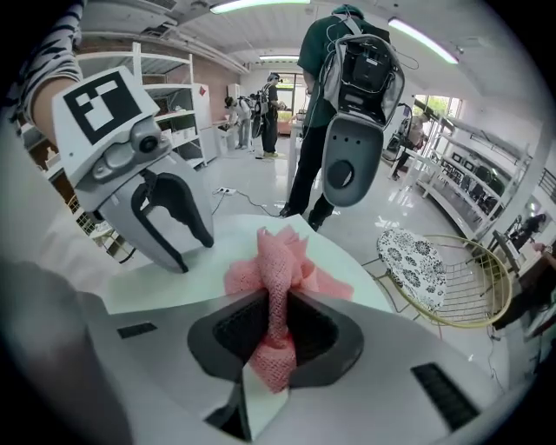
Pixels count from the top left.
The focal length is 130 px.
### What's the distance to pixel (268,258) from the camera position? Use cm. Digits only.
10.6

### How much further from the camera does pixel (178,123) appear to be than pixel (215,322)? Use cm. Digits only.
158.8

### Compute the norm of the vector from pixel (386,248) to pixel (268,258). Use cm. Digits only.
57.3

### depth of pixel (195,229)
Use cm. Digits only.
13.1

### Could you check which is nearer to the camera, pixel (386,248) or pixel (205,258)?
pixel (205,258)

